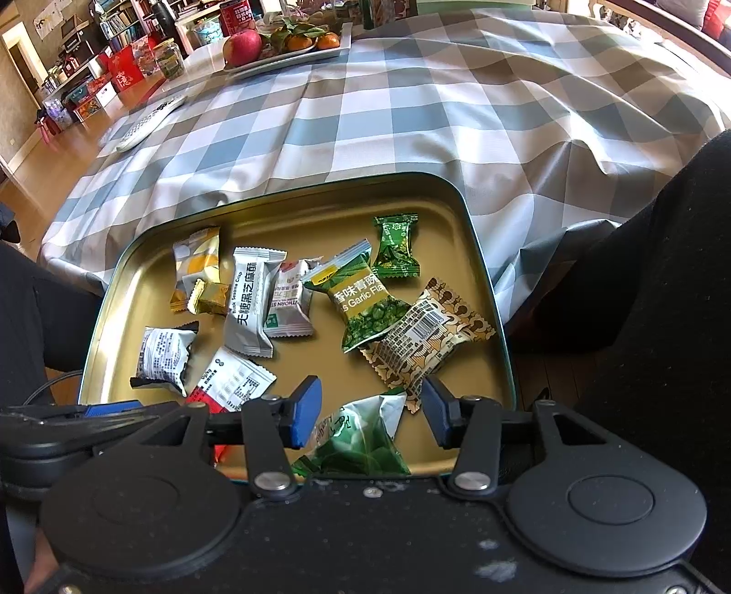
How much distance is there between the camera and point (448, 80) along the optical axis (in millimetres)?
399

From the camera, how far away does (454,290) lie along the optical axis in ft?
0.738

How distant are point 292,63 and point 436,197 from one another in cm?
47.7

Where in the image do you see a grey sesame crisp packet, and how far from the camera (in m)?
[249, 306], 0.216 m

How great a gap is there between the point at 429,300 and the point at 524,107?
0.314 metres

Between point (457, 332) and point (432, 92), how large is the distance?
34.5 cm

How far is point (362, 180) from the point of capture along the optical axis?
245 mm

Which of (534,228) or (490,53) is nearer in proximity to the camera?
(534,228)

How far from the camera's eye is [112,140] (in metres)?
0.529

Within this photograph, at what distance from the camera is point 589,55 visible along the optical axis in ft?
1.258

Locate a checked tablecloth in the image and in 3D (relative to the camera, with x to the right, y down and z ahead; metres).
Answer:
(411, 105), at (0.043, -0.239, 0.370)

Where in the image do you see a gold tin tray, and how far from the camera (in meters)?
(114,311), 0.238 meters

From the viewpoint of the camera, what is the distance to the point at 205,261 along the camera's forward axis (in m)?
0.252

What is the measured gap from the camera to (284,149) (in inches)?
13.44

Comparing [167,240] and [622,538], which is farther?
[167,240]

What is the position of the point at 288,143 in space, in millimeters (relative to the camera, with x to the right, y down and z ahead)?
(-99, -177, 348)

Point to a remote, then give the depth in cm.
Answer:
(151, 123), 46.5 cm

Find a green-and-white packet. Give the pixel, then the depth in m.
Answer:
(360, 438), 0.168 m

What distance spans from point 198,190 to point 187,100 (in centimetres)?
38.4

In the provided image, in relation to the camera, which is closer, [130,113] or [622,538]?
[622,538]

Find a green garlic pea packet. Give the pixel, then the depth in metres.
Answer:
(365, 301), 0.207 metres

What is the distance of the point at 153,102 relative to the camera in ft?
1.904

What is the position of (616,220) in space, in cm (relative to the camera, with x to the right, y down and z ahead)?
(24.9, -8.3, 28.4)
